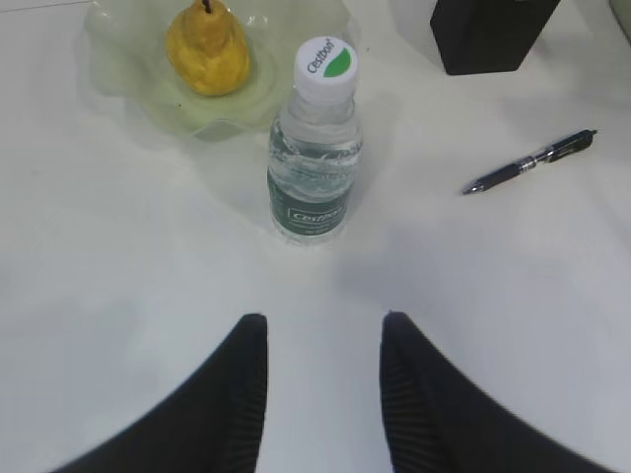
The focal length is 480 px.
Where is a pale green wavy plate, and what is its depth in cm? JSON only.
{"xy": [129, 74], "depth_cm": 40.9}
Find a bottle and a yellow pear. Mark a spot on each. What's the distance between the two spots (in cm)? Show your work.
Bottle: at (314, 159), depth ≈ 27.7 cm
Yellow pear: at (208, 50), depth ≈ 38.9 cm
Difference in the image plane ≈ 13.1 cm
Depth difference = 38.9 − 27.7 = 11.2 cm
Total distance = √(difference in the image plane² + depth difference²) = √(13.1² + 11.2²) = 17.2 cm
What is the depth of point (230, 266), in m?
0.376
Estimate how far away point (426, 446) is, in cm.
7.9
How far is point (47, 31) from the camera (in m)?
0.462
